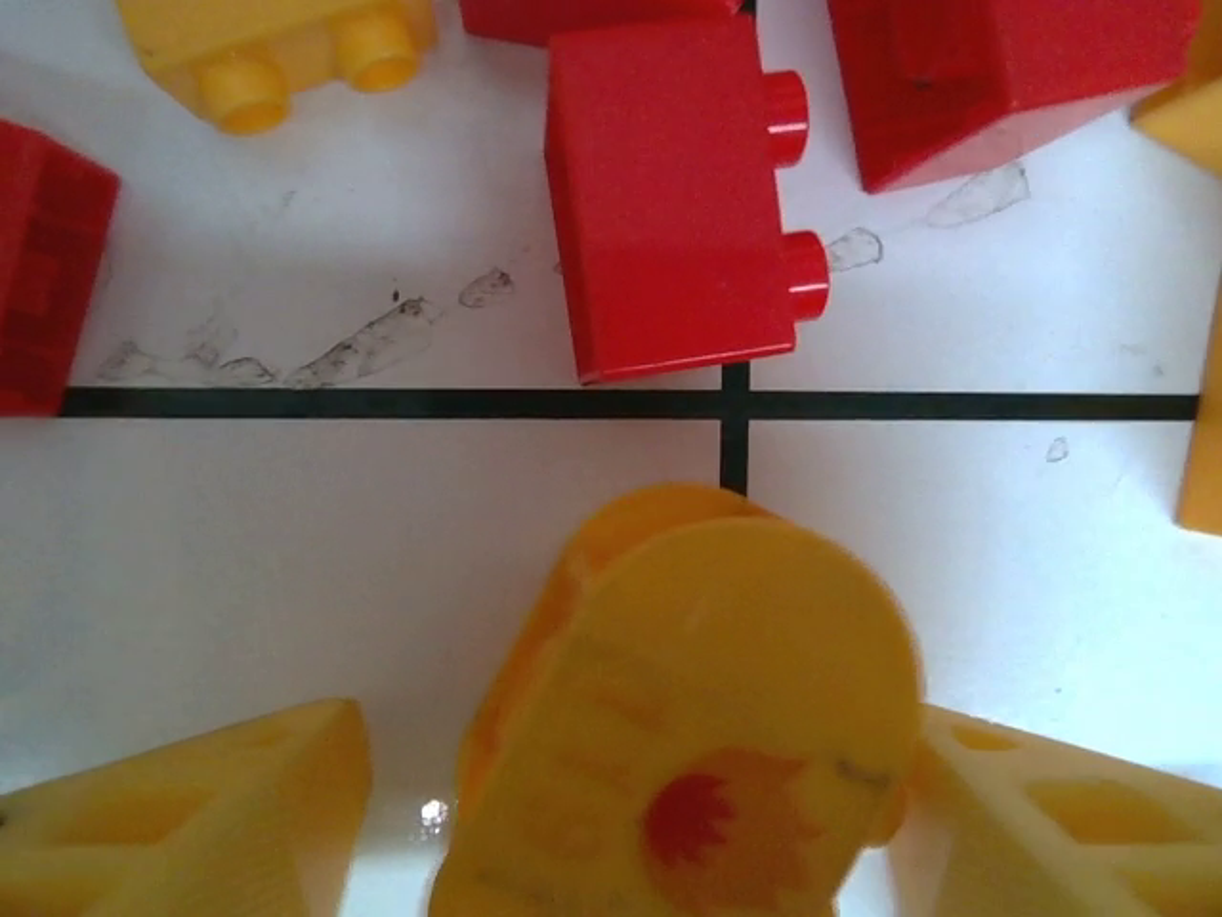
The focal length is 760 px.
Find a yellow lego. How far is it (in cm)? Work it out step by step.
Position in the image: (231, 58)
Edge pixels: (144, 67), (417, 67)
Apparent size = 417 - 144 = 273 px
Real size: about 2.9 cm
Depth = focal length * real size / apparent size = 760 * 2.9 / 273 = 8.1 cm
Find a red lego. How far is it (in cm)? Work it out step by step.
Position in the image: (58, 199)
Edge pixels: (60, 146), (60, 405)
Apparent size = 405 - 146 = 259 px
Real size: about 3.1 cm
Depth = focal length * real size / apparent size = 760 * 3.1 / 259 = 9.1 cm
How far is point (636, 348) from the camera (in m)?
0.070
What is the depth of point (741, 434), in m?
0.104
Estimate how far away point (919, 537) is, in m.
0.107
